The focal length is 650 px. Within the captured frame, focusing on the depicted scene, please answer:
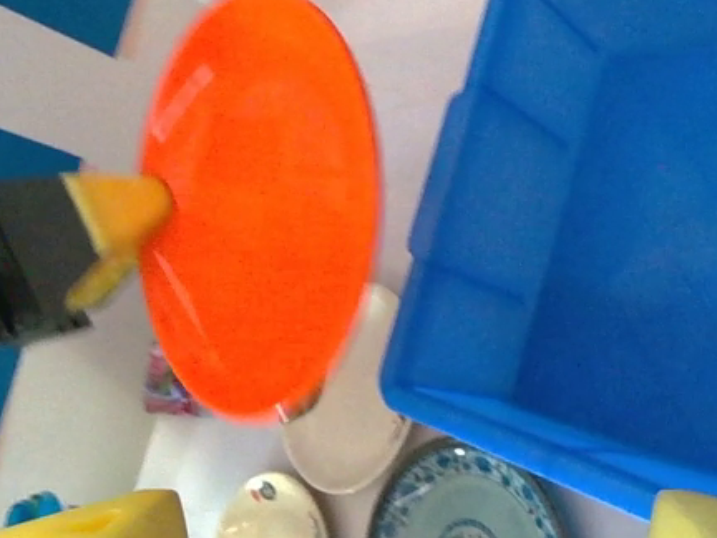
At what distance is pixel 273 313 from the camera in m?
0.23

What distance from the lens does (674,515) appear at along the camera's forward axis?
0.266 feet

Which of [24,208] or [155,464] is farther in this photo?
[155,464]

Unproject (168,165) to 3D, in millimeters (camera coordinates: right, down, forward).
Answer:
(-79, -43, 282)

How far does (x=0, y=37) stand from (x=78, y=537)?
0.67m

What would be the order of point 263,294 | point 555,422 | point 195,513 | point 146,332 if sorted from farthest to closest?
point 146,332 > point 195,513 > point 555,422 > point 263,294

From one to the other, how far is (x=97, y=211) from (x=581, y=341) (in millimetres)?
247

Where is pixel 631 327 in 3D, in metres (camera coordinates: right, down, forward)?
(0.142, 0.031, 0.328)

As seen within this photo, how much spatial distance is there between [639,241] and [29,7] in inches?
23.42

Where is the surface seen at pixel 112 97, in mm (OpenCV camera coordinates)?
(-253, -176, 695)

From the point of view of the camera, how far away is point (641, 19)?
329 millimetres

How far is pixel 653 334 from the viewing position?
1.047ft

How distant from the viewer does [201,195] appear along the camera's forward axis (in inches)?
10.75

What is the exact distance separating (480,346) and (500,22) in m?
0.17

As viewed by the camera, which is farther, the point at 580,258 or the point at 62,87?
the point at 62,87

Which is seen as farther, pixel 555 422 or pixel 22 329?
pixel 555 422

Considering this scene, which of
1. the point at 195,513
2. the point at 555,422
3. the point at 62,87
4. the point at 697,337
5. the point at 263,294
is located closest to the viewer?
the point at 263,294

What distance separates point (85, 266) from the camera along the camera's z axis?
266 mm

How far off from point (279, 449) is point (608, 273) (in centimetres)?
30.8

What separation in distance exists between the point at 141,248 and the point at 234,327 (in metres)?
0.07

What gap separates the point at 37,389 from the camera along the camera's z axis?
2.231 feet

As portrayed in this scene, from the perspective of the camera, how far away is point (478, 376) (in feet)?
1.16

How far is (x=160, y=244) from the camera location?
287 mm
